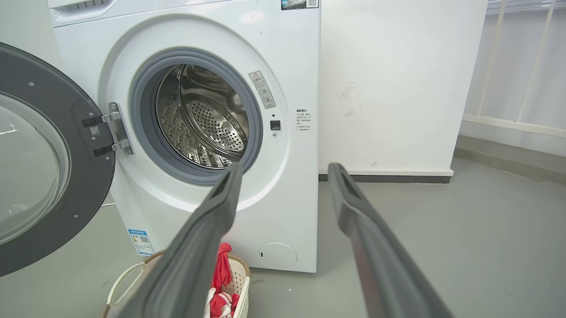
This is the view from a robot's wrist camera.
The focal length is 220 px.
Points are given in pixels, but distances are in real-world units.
Between the point at (284, 247) and the point at (314, 59), what's the distance? ~49.3 centimeters
I need to know which of the point at (396, 26) and the point at (182, 58) is farther from the camera. the point at (396, 26)
The point at (182, 58) from the point at (413, 168), distance? approx 109.7 centimeters
Find out if the point at (413, 168) is farther than 50 centimeters from the camera
Yes or no? yes
Distance of the point at (314, 59) from the lens? It's roughly 40.9 centimeters from the lens.
camera to the point at (284, 247) distance pls Estimated at 61.9 centimeters.
Say the depth of the point at (385, 21). 85.8 centimeters, roughly.
Distance of the point at (191, 118) from the lens? About 88.3 centimeters.
